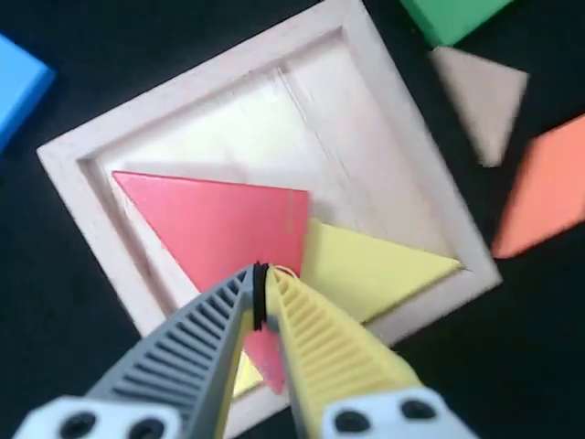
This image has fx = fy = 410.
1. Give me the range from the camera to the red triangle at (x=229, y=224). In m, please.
Looks like 0.149 metres.
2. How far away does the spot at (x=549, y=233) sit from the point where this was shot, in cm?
Somewhere near 15.9 centimetres.
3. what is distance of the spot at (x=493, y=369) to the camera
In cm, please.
The spot at (x=493, y=369) sits about 16.2 centimetres away.
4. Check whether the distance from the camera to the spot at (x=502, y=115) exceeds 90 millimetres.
yes
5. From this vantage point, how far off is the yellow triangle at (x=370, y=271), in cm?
About 15.6 centimetres.
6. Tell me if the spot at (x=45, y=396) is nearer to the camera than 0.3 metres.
yes
